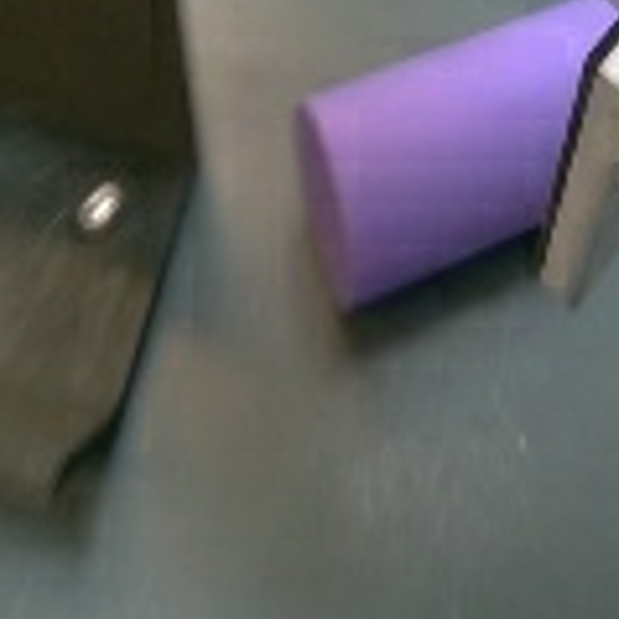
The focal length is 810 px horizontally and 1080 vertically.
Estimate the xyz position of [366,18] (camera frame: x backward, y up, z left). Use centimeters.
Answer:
(-30.4, 8.4, -2.2)

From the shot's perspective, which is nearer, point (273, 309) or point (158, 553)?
point (158, 553)

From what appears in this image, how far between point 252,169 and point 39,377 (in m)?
0.086

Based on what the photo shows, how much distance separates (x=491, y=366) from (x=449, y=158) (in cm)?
5.5

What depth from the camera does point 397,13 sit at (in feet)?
1.001

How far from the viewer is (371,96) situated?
0.229m

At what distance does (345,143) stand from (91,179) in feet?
0.307

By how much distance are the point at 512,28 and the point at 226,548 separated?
143 mm

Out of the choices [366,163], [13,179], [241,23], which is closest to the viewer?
[366,163]

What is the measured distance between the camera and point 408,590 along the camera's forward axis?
0.228 meters

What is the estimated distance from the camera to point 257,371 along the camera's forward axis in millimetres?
252

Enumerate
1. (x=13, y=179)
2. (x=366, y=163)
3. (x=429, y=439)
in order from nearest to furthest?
(x=366, y=163), (x=429, y=439), (x=13, y=179)

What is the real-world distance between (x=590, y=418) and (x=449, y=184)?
2.81 inches

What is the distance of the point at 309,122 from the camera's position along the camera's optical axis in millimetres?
232

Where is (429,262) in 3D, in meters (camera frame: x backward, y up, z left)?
(-0.237, 0.011, -0.035)

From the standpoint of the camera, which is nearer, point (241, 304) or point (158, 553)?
point (158, 553)

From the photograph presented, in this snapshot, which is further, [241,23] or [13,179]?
[241,23]

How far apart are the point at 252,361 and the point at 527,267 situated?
0.093 metres

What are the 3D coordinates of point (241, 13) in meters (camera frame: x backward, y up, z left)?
(-0.304, 0.085, 0.026)

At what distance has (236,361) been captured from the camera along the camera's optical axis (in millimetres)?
253

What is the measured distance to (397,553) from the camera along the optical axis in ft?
0.761

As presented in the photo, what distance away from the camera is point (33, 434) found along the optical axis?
0.701 ft

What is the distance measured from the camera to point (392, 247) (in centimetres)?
22.7
